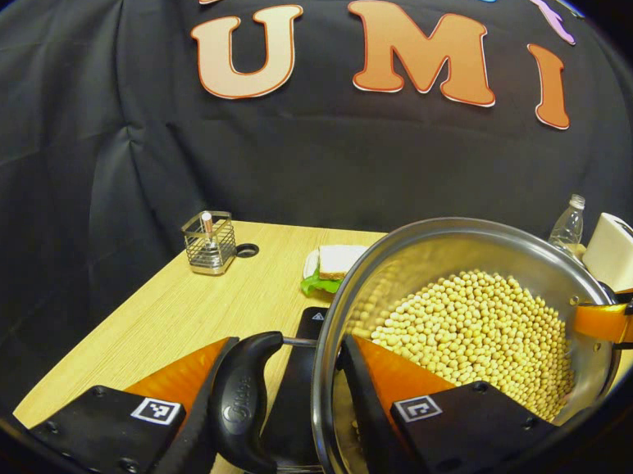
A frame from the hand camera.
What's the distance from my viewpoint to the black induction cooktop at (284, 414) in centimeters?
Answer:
around 18.0cm
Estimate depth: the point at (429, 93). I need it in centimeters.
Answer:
around 45.8cm
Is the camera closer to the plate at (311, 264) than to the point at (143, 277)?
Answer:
yes
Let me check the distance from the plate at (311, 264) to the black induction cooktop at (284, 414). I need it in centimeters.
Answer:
around 31.9cm
